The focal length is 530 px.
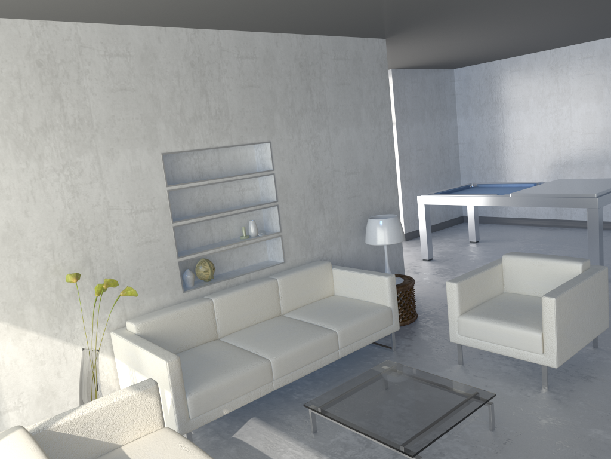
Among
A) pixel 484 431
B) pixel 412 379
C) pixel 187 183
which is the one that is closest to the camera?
pixel 484 431

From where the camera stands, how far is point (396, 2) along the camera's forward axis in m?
3.60

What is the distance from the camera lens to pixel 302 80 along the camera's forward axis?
14.3 feet

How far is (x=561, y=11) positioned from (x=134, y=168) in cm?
381

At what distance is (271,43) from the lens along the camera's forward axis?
413 centimetres

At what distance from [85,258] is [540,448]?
279cm

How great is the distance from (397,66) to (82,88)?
16.5 feet

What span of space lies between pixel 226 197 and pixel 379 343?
168cm

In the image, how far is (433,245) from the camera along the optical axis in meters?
7.45

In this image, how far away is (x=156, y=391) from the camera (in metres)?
2.54

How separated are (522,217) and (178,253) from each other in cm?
600

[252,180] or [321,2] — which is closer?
[321,2]

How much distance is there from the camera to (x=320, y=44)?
14.6ft

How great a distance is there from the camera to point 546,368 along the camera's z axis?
3.21m

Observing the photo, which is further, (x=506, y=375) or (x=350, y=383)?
(x=506, y=375)

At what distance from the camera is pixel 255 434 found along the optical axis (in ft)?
10.2

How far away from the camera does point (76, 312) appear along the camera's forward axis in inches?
129

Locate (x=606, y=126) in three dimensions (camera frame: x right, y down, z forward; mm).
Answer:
(3969, -1357, 6977)

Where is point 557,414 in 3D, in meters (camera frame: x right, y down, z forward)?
(1.40, 1.03, 2.95)

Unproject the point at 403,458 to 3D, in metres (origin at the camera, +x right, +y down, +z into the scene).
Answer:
(0.50, 1.17, 2.71)

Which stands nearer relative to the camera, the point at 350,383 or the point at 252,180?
the point at 350,383

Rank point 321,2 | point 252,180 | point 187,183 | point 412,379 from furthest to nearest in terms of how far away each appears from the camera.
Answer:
point 252,180, point 187,183, point 321,2, point 412,379

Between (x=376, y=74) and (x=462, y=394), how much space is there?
3.10 m
